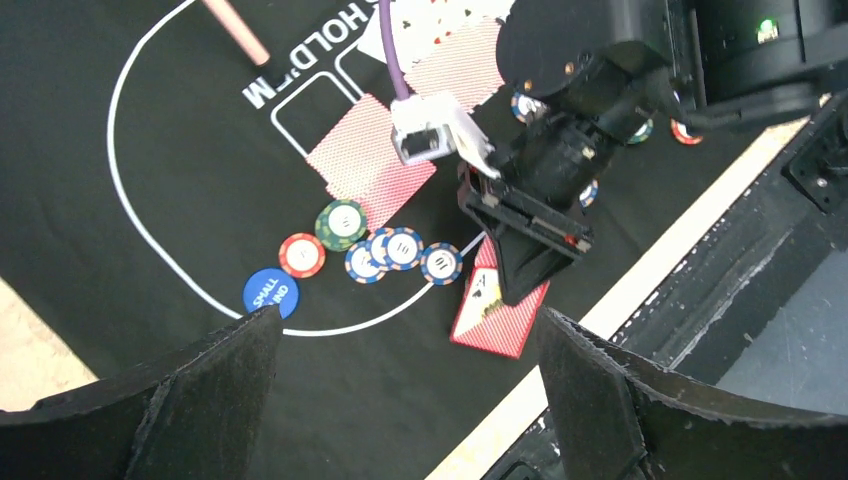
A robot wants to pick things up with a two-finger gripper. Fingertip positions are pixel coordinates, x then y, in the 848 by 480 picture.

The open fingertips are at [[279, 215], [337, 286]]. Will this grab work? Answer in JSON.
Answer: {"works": true}

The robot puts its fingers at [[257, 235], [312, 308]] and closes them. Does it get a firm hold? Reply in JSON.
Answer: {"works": false, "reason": "slips"}

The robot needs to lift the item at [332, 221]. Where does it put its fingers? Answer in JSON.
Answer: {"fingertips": [[301, 216], [356, 263]]}

